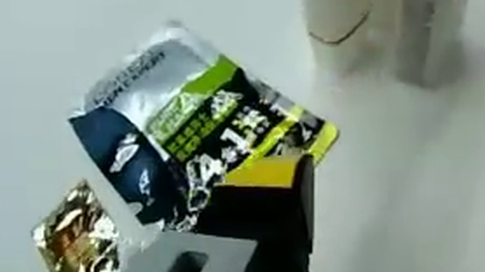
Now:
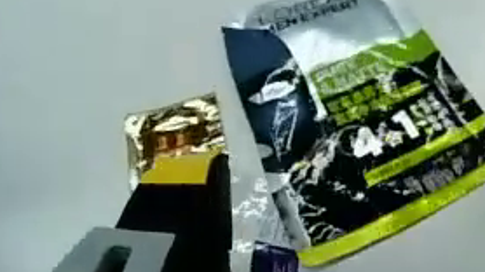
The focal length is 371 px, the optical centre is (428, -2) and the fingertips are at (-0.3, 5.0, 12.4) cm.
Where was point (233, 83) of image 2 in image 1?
[93, 163]
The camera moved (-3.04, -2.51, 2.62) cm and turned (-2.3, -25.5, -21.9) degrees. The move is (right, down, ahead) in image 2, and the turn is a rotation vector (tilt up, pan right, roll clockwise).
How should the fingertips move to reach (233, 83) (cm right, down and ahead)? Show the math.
Match in image 1: (93, 163)
Lens distortion: too large to triangulate
Depth ≈ 18.7 cm
Right of the camera ≈ -11.2 cm
Down from the camera ≈ 4.9 cm
Offset = (right, down, depth) - fingertips = (-11.2, 4.9, 18.7) - (-0.3, 5.0, 12.4) = (-10.9, -0.1, 6.3) cm
Between the fingers? no
